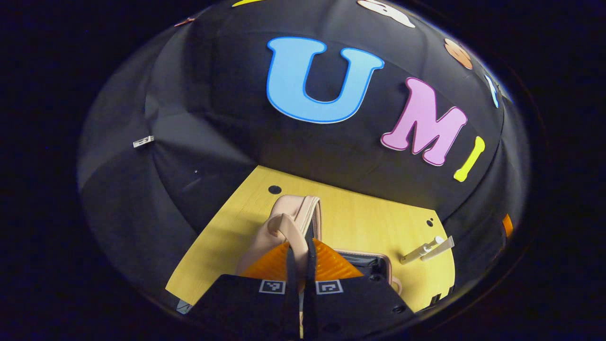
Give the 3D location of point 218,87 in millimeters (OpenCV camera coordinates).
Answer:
(-332, -367, 414)

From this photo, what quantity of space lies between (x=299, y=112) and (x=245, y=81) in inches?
8.99

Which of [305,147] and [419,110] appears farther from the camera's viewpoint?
[305,147]

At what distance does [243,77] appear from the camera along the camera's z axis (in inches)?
15.12

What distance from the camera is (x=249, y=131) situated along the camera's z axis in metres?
0.559

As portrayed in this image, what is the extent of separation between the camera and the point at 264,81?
39.0 centimetres

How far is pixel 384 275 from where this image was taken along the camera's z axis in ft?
0.969

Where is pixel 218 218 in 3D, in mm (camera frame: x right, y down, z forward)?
(-298, 173, 439)

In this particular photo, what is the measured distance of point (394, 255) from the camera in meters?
0.432

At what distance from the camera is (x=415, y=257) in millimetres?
344

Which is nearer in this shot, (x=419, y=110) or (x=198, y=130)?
(x=419, y=110)

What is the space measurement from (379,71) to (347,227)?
608 millimetres

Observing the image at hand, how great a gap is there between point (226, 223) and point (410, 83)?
0.782 meters

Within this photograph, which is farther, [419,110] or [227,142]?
[227,142]

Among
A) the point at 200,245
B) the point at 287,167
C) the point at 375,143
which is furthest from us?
the point at 287,167

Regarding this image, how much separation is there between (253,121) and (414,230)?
2.951ft

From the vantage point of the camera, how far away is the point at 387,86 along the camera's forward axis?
1.112 ft

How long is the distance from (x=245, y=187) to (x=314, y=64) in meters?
0.562

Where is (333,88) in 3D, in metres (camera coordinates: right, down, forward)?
(0.078, -0.279, 0.374)

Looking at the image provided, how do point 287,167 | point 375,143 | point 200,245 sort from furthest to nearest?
point 287,167
point 375,143
point 200,245

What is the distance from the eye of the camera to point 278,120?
0.498 m

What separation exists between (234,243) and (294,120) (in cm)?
48.9

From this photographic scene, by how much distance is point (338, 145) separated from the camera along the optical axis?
0.529 m
